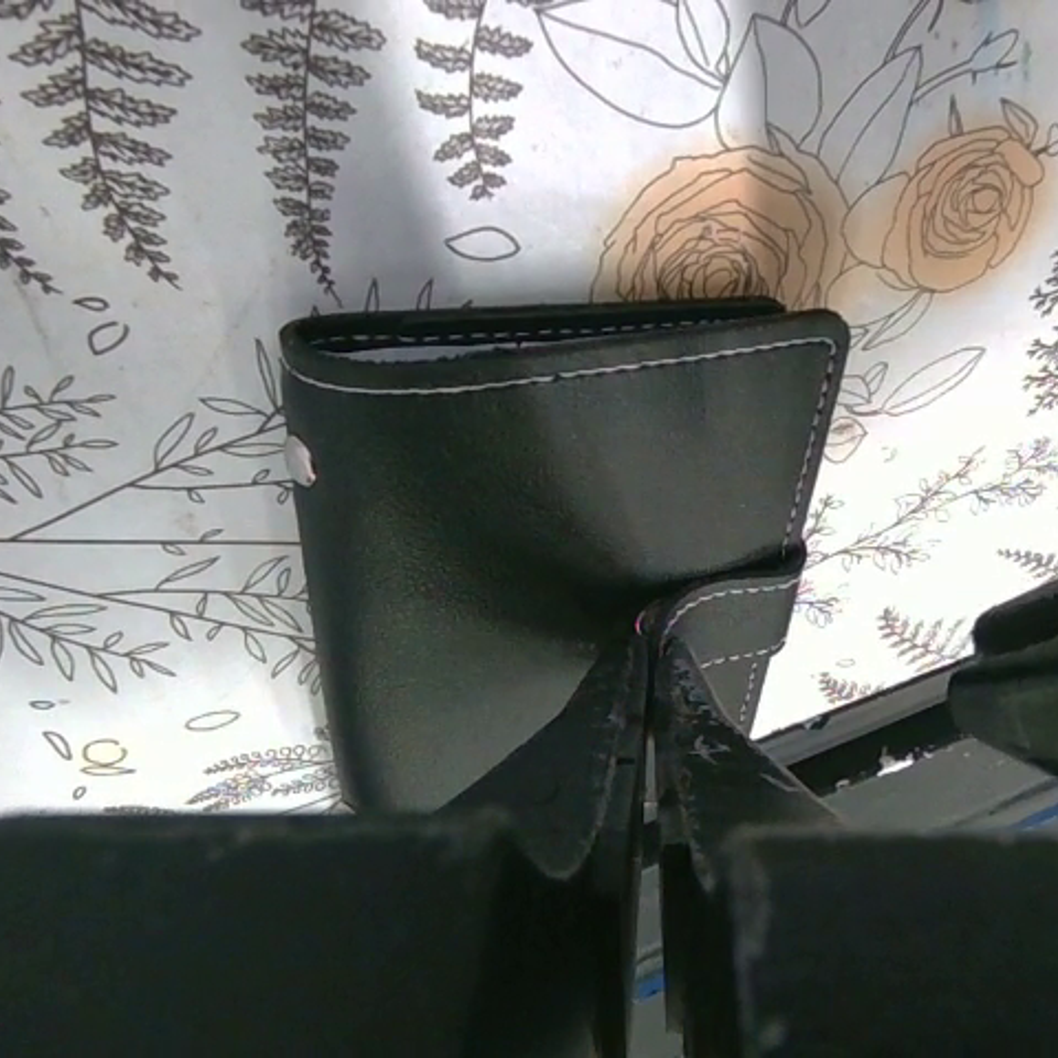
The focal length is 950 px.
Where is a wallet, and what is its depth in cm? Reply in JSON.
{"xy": [556, 452], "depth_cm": 12.6}
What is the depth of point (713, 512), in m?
0.14
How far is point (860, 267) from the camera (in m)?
0.14
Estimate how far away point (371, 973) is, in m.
0.03
